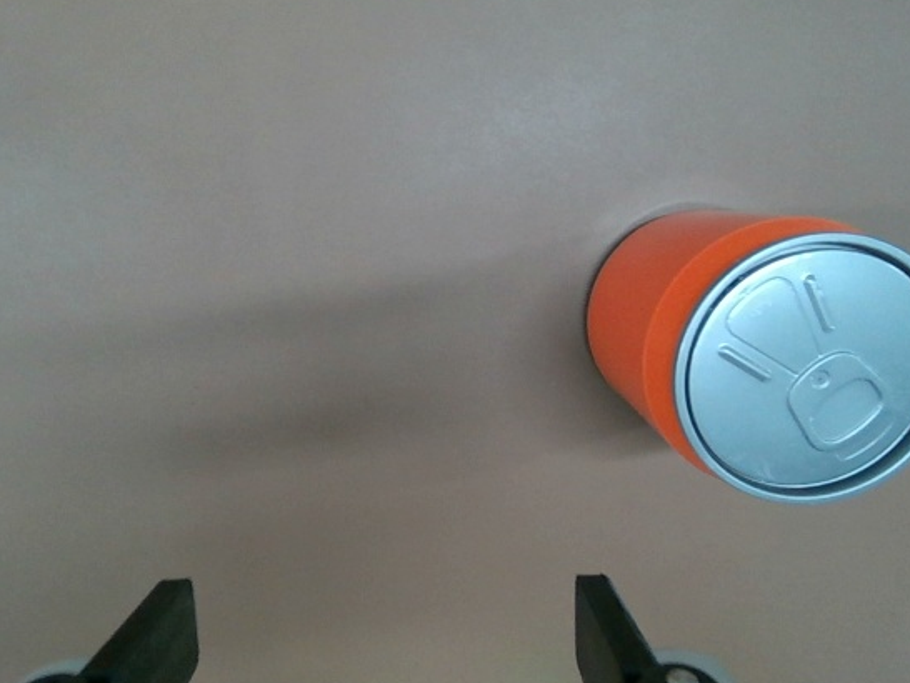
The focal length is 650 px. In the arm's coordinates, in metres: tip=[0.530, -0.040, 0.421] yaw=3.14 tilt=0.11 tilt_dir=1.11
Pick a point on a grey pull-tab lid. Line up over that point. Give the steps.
Grey pull-tab lid: at (815, 373)
Where the gripper would land: (436, 314)
Gap right in the picture ≈ 0.228 m
Gap up in the picture ≈ -0.004 m
Picture right, in the arm's axes = (cos(yaw), sin(yaw)) = (cos(3.14), sin(3.14)) = (-1.000, 0.002)
Picture up, in the arm's axes = (-sin(yaw), cos(yaw)) = (-0.002, -1.000)
Move = gap right × picture right + gap up × picture up = 0.228 × (-1.000, 0.002) + (-0.004) × (-0.002, -1.000) = (-0.228, 0.004) m
Goal = tip + move = (0.530, -0.040) + (-0.228, 0.004) = (0.302, -0.036) m
Length of the move = √((-0.228)² + 0.004²) = 0.228 m
Lined up already (within 0.02 m)? 0.228 ≥ 0.02, so no
